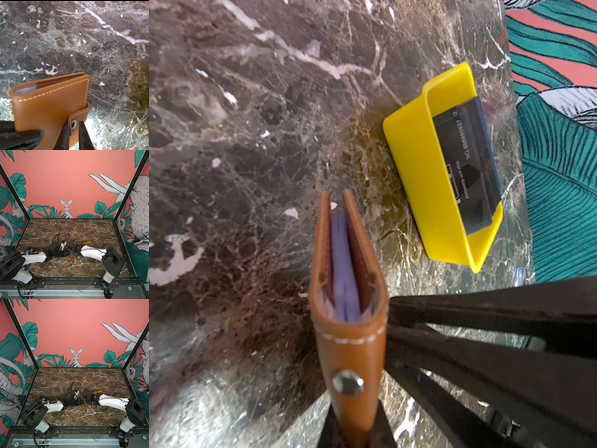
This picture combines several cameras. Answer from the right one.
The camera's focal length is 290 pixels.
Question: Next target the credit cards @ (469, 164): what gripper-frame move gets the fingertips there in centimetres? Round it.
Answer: Right 9cm; up 4cm; forward 16cm

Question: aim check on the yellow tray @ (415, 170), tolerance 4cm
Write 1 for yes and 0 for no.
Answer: 0

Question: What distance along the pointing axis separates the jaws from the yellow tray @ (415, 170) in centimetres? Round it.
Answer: 14cm

